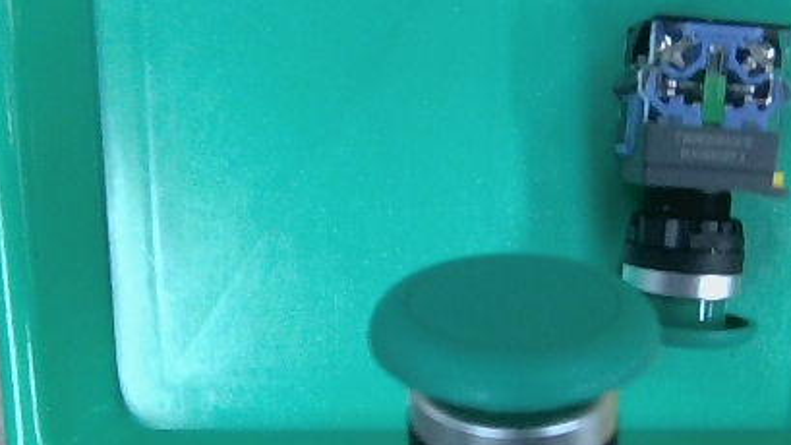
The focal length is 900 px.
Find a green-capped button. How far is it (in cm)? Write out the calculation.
Pixel: (492, 333)
Edge pixels: (370, 334), (658, 334)
Apparent size = 658 - 370 = 288 px
Real size ≈ 4.1 cm
Distance = focal length * real size / apparent size = 900 * 4.1 / 288 = 12.8 cm
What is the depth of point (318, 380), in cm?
25.2
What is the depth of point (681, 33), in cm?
21.2
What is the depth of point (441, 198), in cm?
24.3
